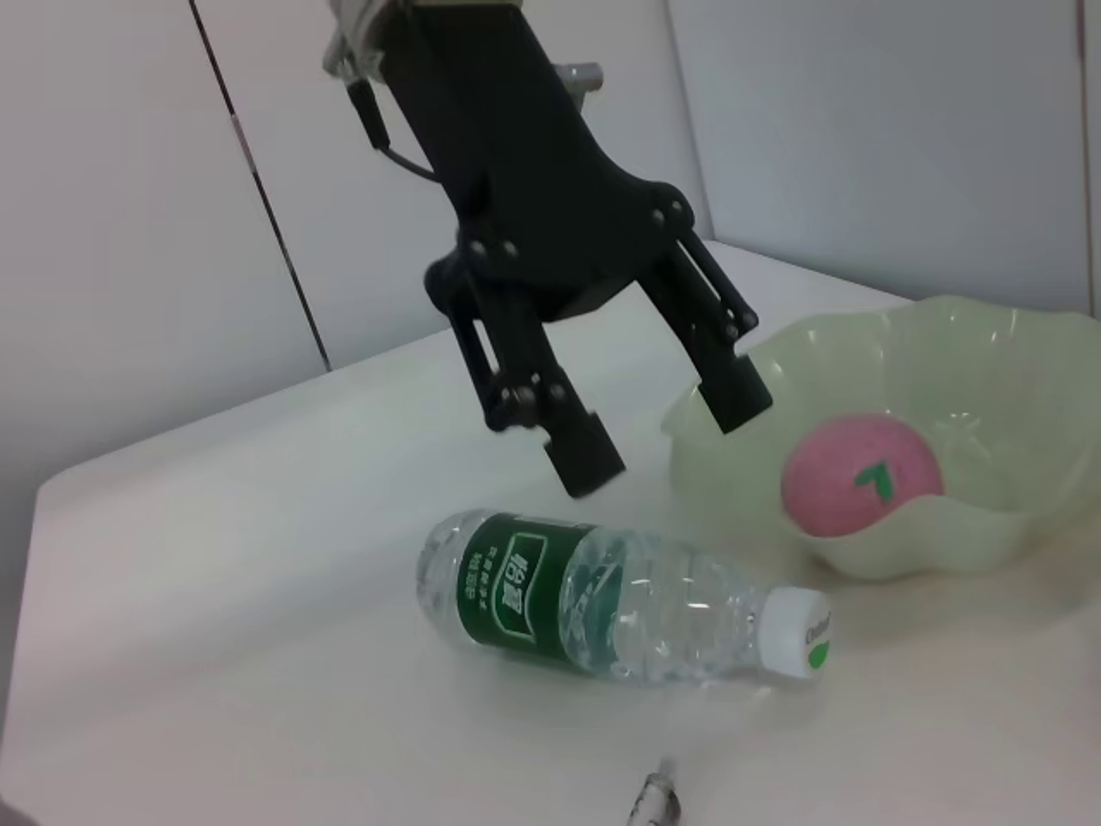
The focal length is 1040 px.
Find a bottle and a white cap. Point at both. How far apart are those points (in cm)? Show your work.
Bottle: at (632, 606), depth ≈ 40.2 cm
White cap: at (797, 628), depth ≈ 37.6 cm
Offset across the image ≈ 5.8 cm
Depth offset = 40.2 - 37.6 = 2.6 cm
Total distance = √(offset across the image² + depth offset²) = √(5.8² + 2.6²) = 6.4 cm
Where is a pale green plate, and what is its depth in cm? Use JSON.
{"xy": [995, 382], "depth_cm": 53.0}
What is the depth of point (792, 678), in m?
0.410
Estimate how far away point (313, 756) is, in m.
0.437
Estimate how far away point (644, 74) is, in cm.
90.0
